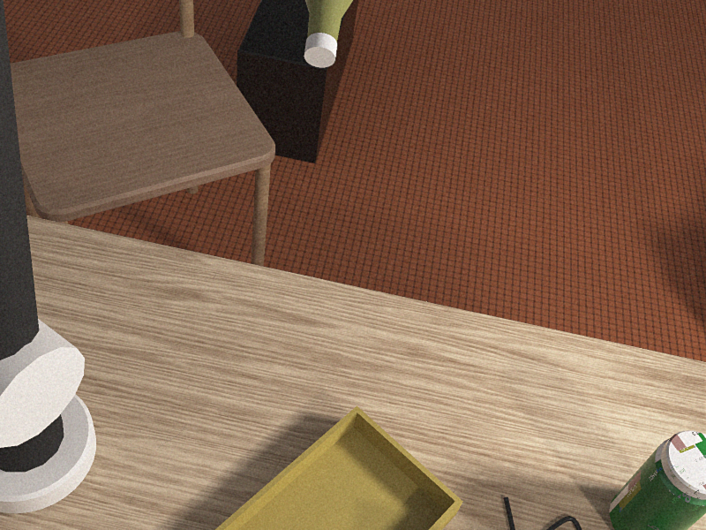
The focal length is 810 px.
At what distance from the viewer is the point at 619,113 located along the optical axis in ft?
8.12

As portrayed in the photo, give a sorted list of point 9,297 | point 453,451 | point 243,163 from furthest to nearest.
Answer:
point 243,163 > point 453,451 > point 9,297

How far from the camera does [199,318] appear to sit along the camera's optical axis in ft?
3.15

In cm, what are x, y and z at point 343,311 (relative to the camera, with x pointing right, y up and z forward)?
(-1.1, -5.7, 99.6)

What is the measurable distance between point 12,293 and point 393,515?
440 millimetres

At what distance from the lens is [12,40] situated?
91.60 inches

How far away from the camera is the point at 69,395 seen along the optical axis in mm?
724

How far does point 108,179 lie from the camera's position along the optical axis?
4.578 feet

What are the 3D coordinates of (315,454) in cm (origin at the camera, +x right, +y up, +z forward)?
(-3.9, -19.8, 84.6)

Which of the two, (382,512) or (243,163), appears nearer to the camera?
(382,512)

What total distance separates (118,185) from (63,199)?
93 mm

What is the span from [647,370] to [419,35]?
1832mm

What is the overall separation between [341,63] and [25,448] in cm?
172.9

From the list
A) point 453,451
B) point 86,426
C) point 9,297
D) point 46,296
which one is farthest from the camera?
point 46,296

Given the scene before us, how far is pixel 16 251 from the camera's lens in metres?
0.59

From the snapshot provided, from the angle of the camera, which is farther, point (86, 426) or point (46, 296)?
point (46, 296)

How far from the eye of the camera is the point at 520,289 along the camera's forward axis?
1968mm

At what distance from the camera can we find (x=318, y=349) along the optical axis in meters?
0.95

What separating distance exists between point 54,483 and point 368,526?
1.019 feet

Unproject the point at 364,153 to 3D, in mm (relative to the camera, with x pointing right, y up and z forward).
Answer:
(33, 305, 2210)

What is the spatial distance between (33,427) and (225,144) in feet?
2.85

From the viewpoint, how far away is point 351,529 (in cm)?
81.7
